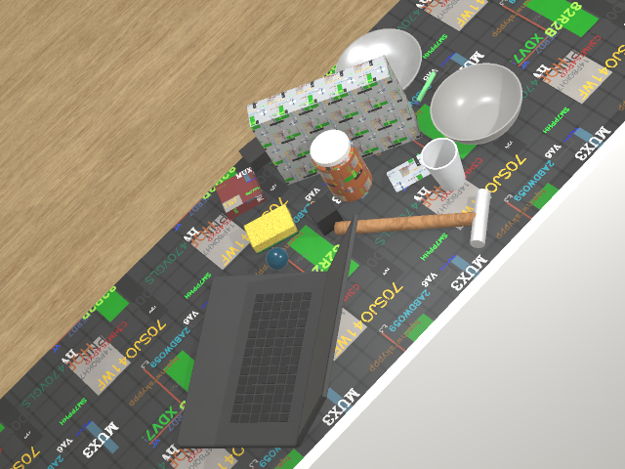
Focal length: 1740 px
Q: Depth to the box at (334,106), please. Give it in m. Number only.
A: 3.19
Q: For this image, determine the depth of the hammer at (432,221). Give it in m. Number only.
A: 3.15
Q: What depth does the camera see the sponge at (270,229) at? Give it in m. Number only.
A: 3.27
Q: Camera distance of the spot at pixel (209,370)? Give it in m. Number only.
A: 3.17
Q: How far is the sponge at (270,229) away from the hammer at (432,221)? Give it in m. Number only.
A: 0.32
Q: What is the Euclidean distance between the bowl at (477,104) and the box at (334,106)? Give it in m. Number only.
A: 0.29
Q: Checking: how far is the bowl at (477,104) from my camera right now? Give it in m. Number only.
A: 3.29
